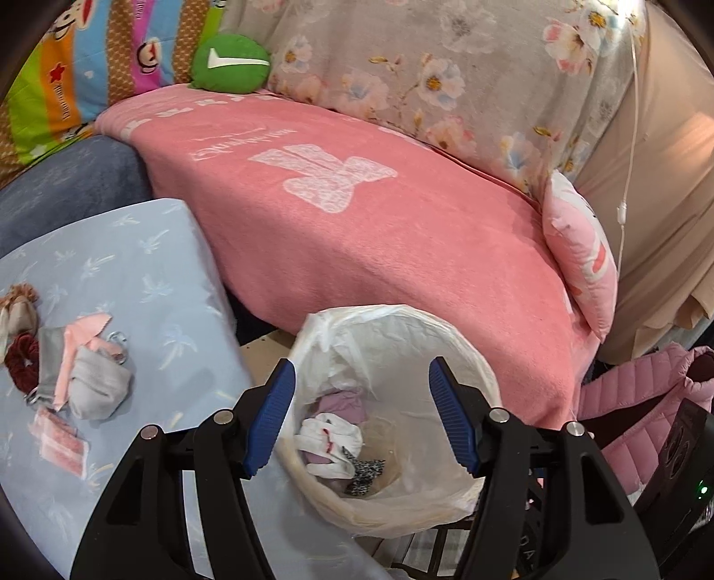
Operator: Depth estimate for the lined bin at 473,353, please. (Unit: inches)
Robot: 12.2
Operator: If you measured straight from the table at 147,277 to the pink blanket at 379,232 with a ruler, what would you get? (Unit: inches)
Robot: 12.4
Operator: how far away is the point at 367,188 from the lined bin at 473,353
(Unit: inches)
Robot: 12.7
Operator: How far does the point at 367,188 lie from the point of view of this shot? (Unit: inches)
Robot: 18.1
Operator: How far away does the table at 147,277 sit from the point where this was shot? (Unit: inches)
Robot: 10.0
Operator: How far from the camera would you say the pink blanket at 379,232 is? (Unit: inches)
Robot: 15.0
